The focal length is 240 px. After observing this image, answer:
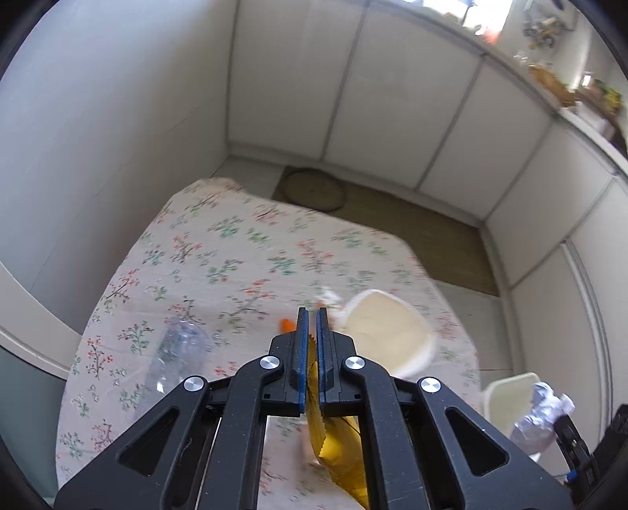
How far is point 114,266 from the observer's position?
0.424 metres

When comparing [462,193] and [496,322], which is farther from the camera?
[462,193]

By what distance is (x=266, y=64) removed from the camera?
61.1 cm

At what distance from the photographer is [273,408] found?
0.221 feet

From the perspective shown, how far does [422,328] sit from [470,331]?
0.609 meters

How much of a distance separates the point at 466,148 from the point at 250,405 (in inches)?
39.00

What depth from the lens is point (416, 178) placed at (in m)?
0.881

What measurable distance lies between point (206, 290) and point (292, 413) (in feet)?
0.880

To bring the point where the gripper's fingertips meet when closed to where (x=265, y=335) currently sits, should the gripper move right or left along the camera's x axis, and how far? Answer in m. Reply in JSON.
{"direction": "left", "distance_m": 0.060}

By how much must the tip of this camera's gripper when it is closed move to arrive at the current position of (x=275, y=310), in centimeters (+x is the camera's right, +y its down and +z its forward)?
(-5.0, 3.4, 17.5)

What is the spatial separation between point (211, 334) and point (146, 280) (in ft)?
0.426

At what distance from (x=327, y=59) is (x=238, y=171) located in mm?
552

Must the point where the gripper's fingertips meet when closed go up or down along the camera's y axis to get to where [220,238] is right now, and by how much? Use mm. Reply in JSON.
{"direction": "up", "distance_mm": 63}

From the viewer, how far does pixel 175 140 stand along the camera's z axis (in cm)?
53.9

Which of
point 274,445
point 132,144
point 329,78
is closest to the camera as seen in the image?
point 274,445

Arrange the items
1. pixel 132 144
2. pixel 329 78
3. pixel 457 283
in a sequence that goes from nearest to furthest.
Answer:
1. pixel 132 144
2. pixel 329 78
3. pixel 457 283

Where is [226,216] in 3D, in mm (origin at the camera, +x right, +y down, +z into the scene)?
(-145, -66, 379)

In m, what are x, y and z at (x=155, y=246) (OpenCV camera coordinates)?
(-0.251, -0.015, 0.325)

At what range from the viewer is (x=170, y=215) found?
367 mm

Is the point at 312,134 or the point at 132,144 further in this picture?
the point at 312,134

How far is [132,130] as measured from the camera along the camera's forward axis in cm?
35.5

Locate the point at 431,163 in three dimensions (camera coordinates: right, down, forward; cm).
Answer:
(45.1, -35.8, 81.1)

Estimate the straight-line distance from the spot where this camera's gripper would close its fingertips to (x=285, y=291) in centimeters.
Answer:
19.8

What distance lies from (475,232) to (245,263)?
112.2 cm

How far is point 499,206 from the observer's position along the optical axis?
0.850 metres

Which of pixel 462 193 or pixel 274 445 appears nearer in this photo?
pixel 274 445

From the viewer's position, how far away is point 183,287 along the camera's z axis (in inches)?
11.58
